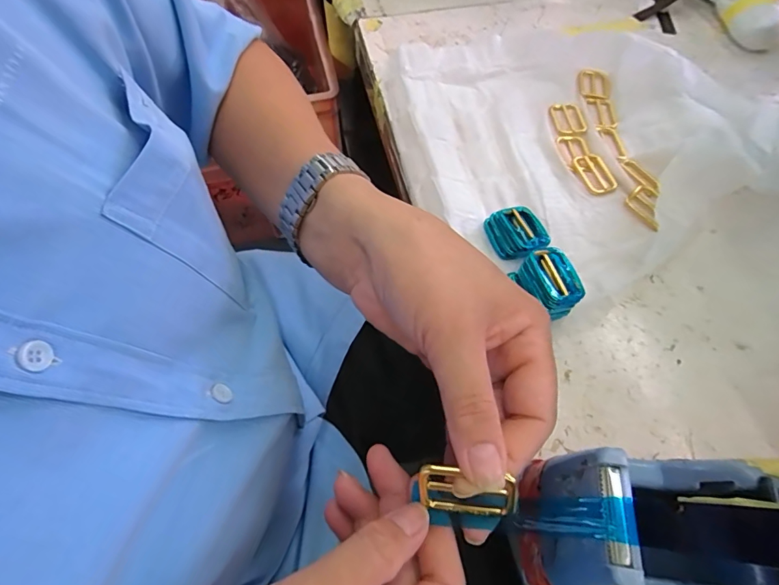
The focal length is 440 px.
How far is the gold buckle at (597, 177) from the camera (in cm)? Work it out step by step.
Edges: (578, 156), (607, 194)
Physical size ≈ 4.4 cm
Size in the image = √((607 - 578)² + (194 - 156)²) = 48 px
Depth = focal length · physical size / size in the image = 440 · 4.4 / 48 = 40.3 cm
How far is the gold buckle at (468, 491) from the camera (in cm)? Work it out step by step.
Edges: (417, 484), (517, 498)
Physical size ≈ 4.6 cm
Size in the image = √((517 - 417)² + (498 - 484)²) = 101 px
Depth = focal length · physical size / size in the image = 440 · 4.6 / 101 = 20.0 cm
